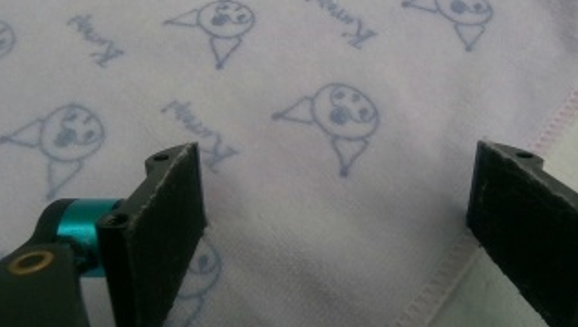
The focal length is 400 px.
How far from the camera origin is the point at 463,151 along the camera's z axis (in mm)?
100

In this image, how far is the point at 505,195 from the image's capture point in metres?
0.079

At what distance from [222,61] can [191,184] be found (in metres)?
0.055

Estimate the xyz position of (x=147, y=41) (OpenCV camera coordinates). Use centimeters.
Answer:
(-4.9, -4.2, 13.7)

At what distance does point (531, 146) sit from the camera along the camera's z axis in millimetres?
107

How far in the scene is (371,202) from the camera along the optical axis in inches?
3.80

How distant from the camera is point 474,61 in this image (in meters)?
0.117

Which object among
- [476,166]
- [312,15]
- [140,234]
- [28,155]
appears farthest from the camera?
[312,15]

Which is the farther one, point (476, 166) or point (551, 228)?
point (476, 166)

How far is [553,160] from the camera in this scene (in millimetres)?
109

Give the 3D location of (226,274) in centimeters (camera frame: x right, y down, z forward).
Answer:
(-1.4, 2.5, 9.1)

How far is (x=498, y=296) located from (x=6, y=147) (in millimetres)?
140

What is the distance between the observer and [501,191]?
80 mm

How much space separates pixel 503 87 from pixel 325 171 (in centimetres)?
6.1

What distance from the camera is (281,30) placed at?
134 millimetres

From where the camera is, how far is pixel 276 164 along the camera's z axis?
104mm

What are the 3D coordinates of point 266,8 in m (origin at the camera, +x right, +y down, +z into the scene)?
(-0.008, -0.055, 0.141)

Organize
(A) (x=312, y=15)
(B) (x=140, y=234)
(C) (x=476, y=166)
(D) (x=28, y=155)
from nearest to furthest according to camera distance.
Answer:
(B) (x=140, y=234) < (C) (x=476, y=166) < (D) (x=28, y=155) < (A) (x=312, y=15)

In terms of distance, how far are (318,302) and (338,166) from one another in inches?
1.32

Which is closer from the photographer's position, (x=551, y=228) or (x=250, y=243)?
(x=551, y=228)

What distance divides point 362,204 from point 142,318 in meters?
0.054

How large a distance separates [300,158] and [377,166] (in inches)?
0.78

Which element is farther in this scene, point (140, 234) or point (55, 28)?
point (55, 28)
